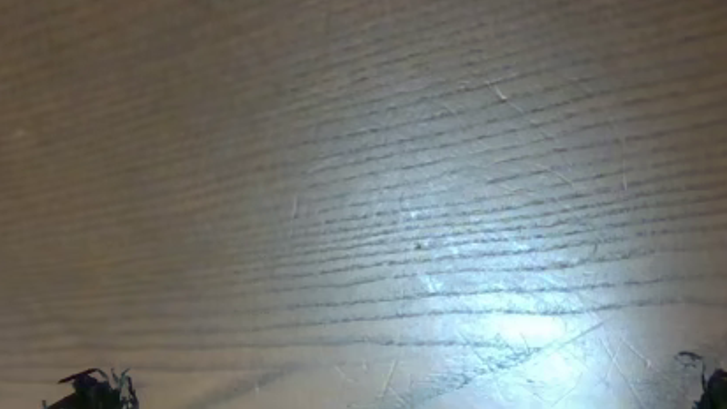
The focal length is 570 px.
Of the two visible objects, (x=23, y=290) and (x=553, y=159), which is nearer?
(x=553, y=159)

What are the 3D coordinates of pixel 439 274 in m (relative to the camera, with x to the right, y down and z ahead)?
(0.029, 0.027, 0.217)

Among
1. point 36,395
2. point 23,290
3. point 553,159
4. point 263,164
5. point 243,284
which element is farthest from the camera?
point 36,395

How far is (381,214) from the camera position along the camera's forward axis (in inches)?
8.38

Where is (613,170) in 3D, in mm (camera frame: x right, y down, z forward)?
(83, -11, 185)

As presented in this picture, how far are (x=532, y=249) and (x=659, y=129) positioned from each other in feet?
0.191

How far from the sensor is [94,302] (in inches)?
10.51

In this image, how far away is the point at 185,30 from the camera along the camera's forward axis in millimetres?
204

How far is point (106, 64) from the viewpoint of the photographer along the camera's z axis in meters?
0.217

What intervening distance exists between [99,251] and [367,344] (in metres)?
0.123

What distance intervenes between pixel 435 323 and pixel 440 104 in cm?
8.8

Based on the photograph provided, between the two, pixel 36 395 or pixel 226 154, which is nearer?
pixel 226 154

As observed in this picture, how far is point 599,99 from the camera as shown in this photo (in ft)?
0.584

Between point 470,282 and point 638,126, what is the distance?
8.1cm

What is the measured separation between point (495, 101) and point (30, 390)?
27.8cm

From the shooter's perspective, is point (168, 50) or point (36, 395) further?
point (36, 395)

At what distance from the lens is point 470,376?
0.232 metres

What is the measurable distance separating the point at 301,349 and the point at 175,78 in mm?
121

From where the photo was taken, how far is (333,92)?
0.199m

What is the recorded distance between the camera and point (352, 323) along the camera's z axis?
0.774 feet

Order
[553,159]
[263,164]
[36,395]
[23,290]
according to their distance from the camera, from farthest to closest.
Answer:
[36,395] → [23,290] → [263,164] → [553,159]

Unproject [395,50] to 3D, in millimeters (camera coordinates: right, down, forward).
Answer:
(11, -50, 188)

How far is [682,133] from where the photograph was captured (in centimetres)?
17.5
